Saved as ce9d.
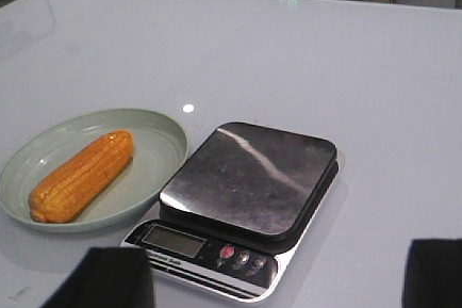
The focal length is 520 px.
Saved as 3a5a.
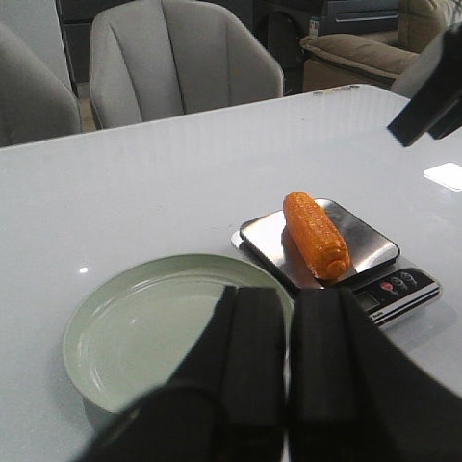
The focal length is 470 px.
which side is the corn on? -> right
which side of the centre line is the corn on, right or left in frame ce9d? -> left
